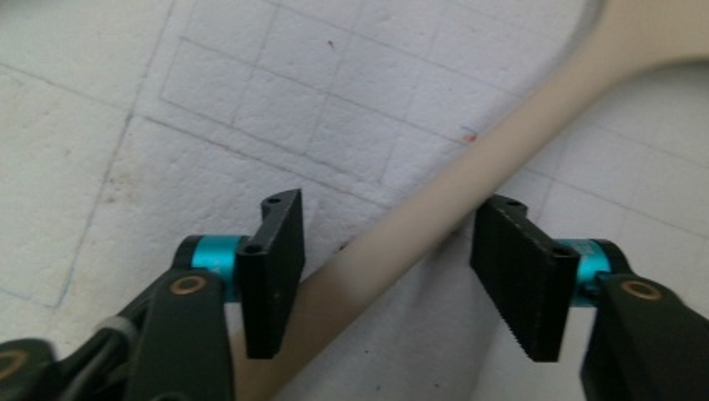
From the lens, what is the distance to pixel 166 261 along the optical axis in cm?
10.9

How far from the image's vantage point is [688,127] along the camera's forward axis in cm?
10.8

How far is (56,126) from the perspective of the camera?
0.363 feet

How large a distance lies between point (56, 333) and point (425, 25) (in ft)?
0.48

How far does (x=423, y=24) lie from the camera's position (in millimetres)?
109

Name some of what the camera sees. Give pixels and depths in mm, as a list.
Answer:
- handle [435,211]: 88 mm

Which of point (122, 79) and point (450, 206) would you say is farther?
point (122, 79)

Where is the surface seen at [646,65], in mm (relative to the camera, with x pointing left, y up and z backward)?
(-87, 40, -108)

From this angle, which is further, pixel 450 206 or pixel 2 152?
pixel 2 152

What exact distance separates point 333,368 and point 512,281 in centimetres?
6.1

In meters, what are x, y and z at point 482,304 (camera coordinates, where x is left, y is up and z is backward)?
(-0.038, -0.031, -0.108)

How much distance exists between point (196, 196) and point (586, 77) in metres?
0.12

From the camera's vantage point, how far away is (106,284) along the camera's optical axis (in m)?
0.11

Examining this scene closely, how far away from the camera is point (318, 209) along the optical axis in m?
0.11

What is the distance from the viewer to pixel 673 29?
10.8 cm

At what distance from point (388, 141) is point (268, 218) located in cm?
4.7

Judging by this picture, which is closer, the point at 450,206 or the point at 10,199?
the point at 450,206

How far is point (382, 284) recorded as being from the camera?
94 mm
